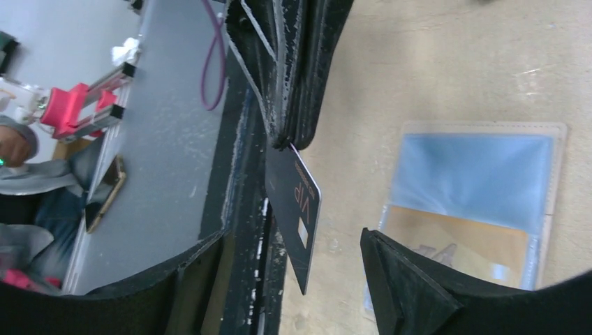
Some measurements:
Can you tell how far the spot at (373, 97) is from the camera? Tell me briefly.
Along the camera's viewing axis, the spot at (373, 97) is 0.283 m out.
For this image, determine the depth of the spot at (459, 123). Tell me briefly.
Seen from the camera, the spot at (459, 123) lies at a depth of 0.227 m.
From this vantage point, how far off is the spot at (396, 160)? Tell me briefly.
The camera is separated from the spot at (396, 160) by 0.251 m.
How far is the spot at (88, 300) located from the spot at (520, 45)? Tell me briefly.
The 3D distance between the spot at (88, 300) and the spot at (520, 45) comes to 0.276 m.
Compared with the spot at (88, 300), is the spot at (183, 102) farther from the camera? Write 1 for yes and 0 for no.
1
